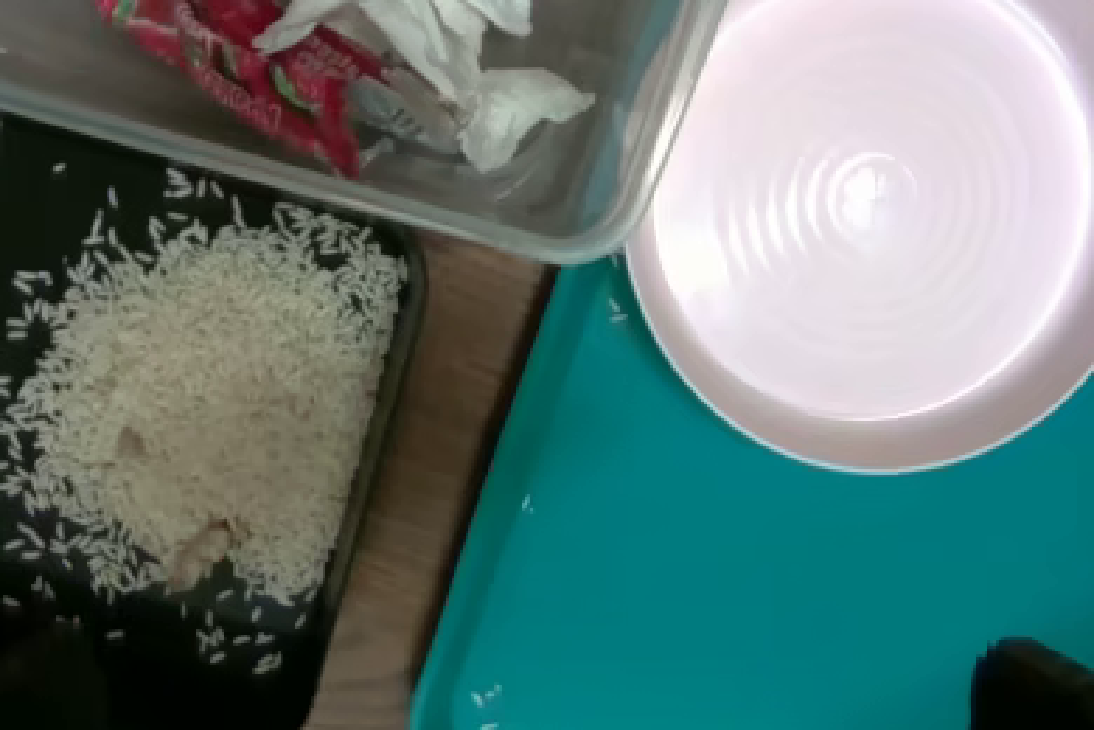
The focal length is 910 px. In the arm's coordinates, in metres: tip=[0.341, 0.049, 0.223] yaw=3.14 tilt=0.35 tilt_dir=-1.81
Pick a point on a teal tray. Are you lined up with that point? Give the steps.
Teal tray: at (727, 610)
Where the gripper would land: (486, 373)
Offset right in the picture ≈ 0.090 m
Offset up in the picture ≈ -0.089 m
Picture right, in the arm's axes = (cos(yaw), sin(yaw)) = (cos(3.14), sin(3.14)) = (-1.000, 0.002)
Picture up, in the arm's axes = (-sin(yaw), cos(yaw)) = (-0.002, -1.000)
Move = offset right × picture right + offset up × picture up = 0.090 × (-1.000, 0.002) + (-0.089) × (-0.002, -1.000) = (-0.090, 0.089) m
Goal = tip + move = (0.341, 0.049) + (-0.090, 0.089) = (0.251, 0.138) m
Length of the move = √((-0.090)² + 0.089²) = 0.127 m
Lined up (within 0.02 m)? 0.127 ≥ 0.02, so no
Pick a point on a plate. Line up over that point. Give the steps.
Plate: at (890, 251)
Where the gripper would land: (486, 373)
Offset right in the picture ≈ 0.144 m
Offset up in the picture ≈ 0.044 m
Picture right, in the arm's axes = (cos(yaw), sin(yaw)) = (cos(3.14), sin(3.14)) = (-1.000, 0.002)
Picture up, in the arm's axes = (-sin(yaw), cos(yaw)) = (-0.002, -1.000)
Move = offset right × picture right + offset up × picture up = 0.144 × (-1.000, 0.002) + 0.044 × (-0.002, -1.000) = (-0.144, -0.044) m
Goal = tip + move = (0.341, 0.049) + (-0.144, -0.044) = (0.197, 0.005) m
Length of the move = √((-0.144)² + (-0.044)²) = 0.151 m
Lined up before moving (within 0.02 m)? 0.151 ≥ 0.02, so no
